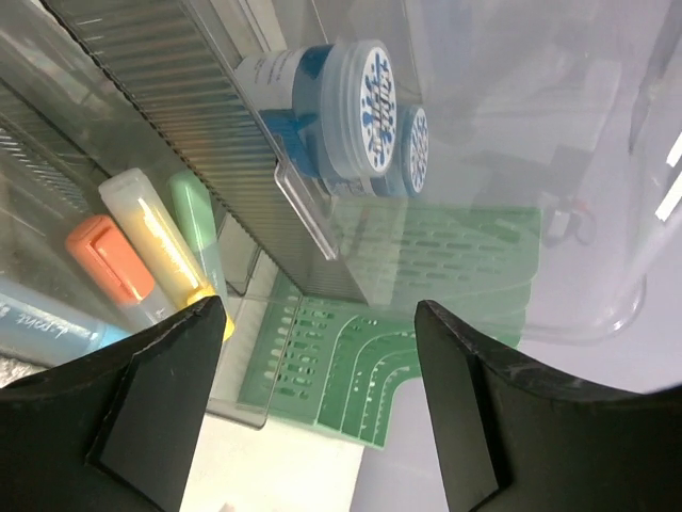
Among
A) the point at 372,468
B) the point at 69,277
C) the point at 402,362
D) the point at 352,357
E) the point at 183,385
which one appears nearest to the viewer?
the point at 183,385

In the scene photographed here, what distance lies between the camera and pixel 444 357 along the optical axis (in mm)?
111

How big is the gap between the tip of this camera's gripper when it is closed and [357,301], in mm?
147

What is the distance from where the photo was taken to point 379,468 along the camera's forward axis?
91.4 cm

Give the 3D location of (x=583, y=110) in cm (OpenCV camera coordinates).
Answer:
(25.5, -15.3, 42.2)

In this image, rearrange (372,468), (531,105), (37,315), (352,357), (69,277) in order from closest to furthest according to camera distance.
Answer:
(37,315) < (69,277) < (531,105) < (352,357) < (372,468)

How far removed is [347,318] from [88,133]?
0.28 m

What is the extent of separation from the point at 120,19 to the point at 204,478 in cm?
38.1

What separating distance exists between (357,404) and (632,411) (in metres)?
0.54

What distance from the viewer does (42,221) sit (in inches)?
9.29

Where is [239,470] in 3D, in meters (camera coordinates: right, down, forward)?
(-0.100, 0.225, 0.444)

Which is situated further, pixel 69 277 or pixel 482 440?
pixel 69 277

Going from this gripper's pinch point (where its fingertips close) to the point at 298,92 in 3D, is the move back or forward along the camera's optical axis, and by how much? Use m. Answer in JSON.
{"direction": "forward", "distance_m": 0.041}

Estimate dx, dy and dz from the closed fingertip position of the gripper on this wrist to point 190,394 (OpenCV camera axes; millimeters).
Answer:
(-35, 21, -31)

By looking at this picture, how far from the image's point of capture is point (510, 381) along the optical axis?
75mm

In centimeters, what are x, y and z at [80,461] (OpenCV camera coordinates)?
(-4.2, 3.3, 6.9)

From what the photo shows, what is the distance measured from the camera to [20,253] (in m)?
0.23

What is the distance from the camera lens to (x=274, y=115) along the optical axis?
0.20 m

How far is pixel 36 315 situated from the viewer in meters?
0.17

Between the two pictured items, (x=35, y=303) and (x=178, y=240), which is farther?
(x=178, y=240)

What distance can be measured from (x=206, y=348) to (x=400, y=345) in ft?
1.61

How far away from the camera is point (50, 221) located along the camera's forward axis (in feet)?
0.79

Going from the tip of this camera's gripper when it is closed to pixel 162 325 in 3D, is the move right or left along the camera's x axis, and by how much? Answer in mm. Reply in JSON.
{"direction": "left", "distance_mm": 41}

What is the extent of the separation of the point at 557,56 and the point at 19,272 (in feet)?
1.52

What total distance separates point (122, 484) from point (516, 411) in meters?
0.08

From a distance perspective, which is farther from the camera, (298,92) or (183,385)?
(298,92)

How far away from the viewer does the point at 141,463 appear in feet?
0.29
